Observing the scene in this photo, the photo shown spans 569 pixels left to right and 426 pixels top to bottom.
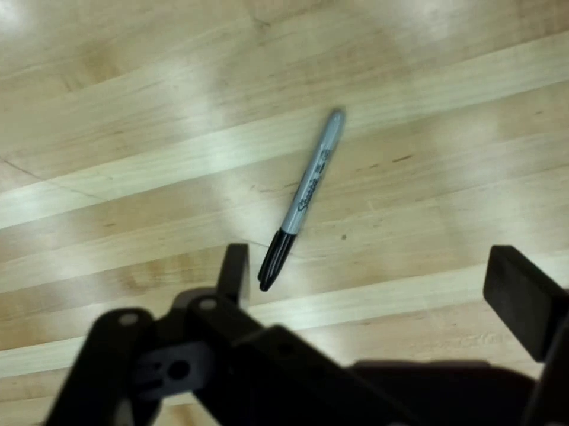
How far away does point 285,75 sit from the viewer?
26.7 cm

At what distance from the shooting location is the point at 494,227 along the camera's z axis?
0.900ft

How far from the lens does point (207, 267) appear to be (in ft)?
1.034

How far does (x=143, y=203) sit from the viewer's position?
307 millimetres

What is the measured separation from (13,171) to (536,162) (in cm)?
35.0

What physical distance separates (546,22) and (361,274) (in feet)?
0.601

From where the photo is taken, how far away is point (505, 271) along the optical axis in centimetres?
14.5

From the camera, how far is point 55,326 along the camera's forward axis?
35.4 centimetres

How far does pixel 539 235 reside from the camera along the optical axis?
0.271 meters

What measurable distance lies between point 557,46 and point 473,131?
61mm

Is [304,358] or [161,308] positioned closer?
[304,358]

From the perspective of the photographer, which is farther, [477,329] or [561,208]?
[477,329]

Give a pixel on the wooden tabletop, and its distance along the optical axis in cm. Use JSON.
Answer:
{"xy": [472, 195], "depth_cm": 27.0}

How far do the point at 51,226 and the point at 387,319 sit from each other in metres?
0.254

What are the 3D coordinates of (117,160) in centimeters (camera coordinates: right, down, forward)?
(-11.5, -3.6, 30.0)

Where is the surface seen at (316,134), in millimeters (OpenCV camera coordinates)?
(20, -50, 274)

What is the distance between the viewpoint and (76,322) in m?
0.349

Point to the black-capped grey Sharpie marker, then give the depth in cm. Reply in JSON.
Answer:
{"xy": [303, 197], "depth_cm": 28.1}

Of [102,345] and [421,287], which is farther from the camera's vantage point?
[421,287]
